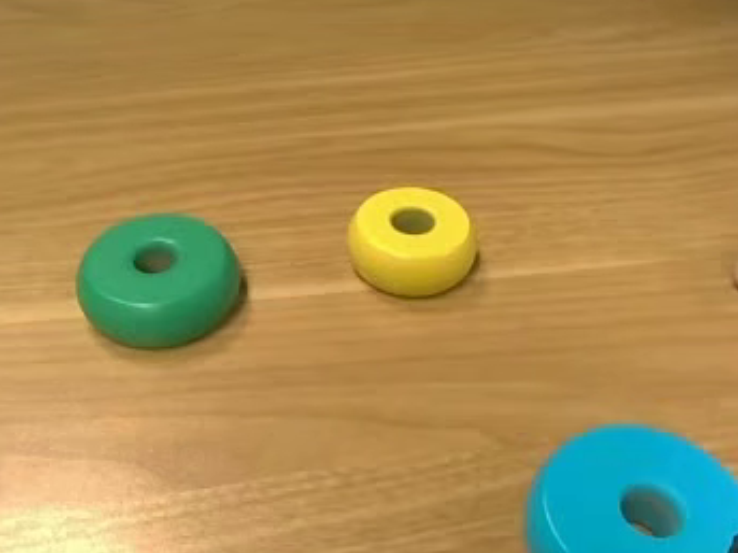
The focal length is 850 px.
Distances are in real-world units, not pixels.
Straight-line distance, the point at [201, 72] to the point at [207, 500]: twenty-six centimetres.
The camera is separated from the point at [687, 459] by twenty-four centimetres.
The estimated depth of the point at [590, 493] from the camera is twenty-three centimetres.
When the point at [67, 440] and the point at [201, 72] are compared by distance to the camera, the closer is the point at [67, 440].
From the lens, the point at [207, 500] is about twenty-four centimetres away.
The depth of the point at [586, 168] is thirty-eight centimetres.
